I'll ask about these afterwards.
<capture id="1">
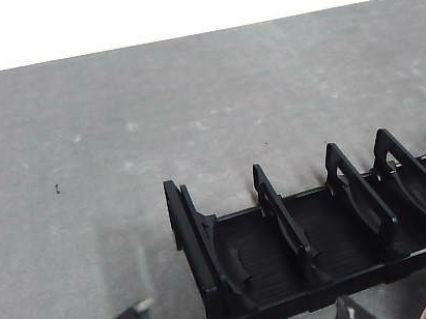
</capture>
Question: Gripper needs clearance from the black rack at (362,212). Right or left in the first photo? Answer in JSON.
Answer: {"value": "left"}

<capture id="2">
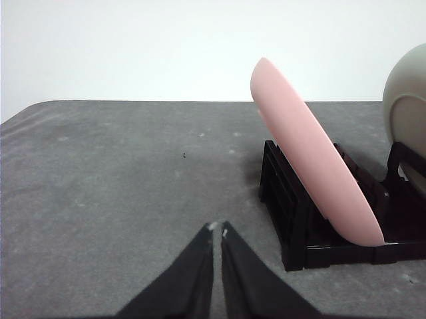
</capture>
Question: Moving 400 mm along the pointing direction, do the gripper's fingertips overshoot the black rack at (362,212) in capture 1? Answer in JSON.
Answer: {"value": true}

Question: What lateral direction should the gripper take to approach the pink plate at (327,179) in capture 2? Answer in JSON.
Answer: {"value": "right"}

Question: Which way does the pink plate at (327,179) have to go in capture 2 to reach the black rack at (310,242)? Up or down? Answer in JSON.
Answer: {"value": "down"}

